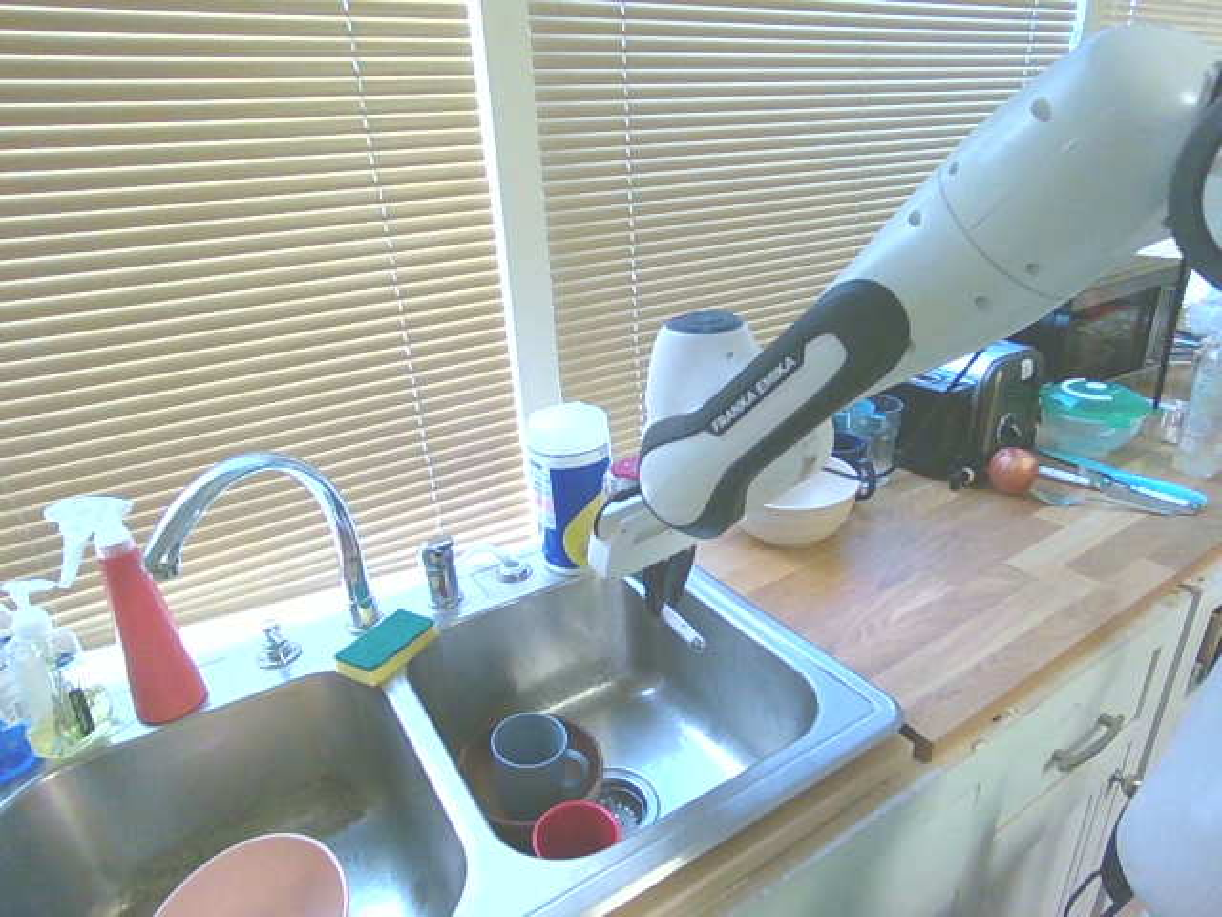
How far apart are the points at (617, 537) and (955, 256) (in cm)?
39.2
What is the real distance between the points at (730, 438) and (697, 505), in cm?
6.1
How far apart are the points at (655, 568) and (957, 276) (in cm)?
46.0
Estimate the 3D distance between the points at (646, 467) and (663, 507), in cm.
3.4
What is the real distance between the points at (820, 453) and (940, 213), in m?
0.240
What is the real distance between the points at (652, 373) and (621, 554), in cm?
18.0
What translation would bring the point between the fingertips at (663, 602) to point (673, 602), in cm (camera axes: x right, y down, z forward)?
1.0, -0.2, -1.0
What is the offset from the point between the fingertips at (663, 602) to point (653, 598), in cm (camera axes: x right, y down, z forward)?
-1.1, -0.6, -0.8
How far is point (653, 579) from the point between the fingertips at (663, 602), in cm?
4.7
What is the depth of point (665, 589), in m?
0.819
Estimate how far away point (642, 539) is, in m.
0.737
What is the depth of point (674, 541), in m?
0.771
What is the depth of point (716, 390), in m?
0.647
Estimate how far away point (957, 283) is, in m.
0.428
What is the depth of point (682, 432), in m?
0.556
